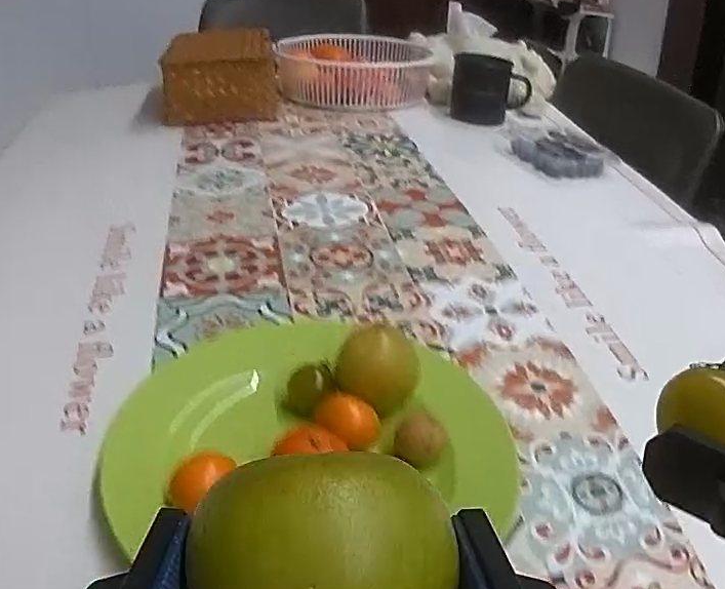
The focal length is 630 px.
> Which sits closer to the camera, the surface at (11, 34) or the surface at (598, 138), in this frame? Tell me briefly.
the surface at (598, 138)
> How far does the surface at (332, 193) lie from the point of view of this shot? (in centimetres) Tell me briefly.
Approximately 64 centimeters.
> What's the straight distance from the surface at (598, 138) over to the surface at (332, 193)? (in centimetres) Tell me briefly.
Somewhere around 48 centimeters.
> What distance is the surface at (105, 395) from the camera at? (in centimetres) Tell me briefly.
Somewhere near 37 centimeters.
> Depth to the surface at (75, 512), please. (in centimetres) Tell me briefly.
Somewhere near 29 centimeters.
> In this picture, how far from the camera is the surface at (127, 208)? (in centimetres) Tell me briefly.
I'd say 60 centimeters.
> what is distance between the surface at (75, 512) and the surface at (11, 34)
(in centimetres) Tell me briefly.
It's about 181 centimeters.
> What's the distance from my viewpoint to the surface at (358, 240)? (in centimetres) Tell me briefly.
Maybe 56 centimeters.
